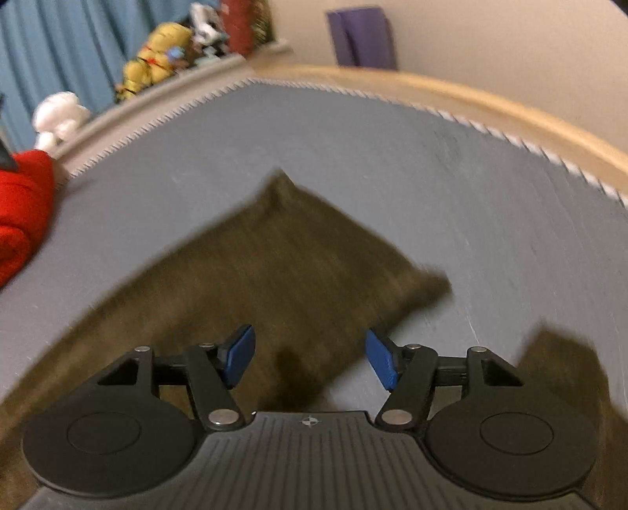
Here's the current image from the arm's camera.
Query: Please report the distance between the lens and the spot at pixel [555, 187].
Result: About 27.6 cm.
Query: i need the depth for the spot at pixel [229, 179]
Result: About 43.3 cm.
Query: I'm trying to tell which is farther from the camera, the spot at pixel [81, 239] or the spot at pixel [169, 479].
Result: The spot at pixel [81, 239].
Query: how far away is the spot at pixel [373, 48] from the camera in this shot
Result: About 82.0 cm.
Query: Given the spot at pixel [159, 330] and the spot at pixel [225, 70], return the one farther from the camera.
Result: The spot at pixel [225, 70].
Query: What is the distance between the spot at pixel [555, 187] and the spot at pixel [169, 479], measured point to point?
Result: About 44.4 cm.
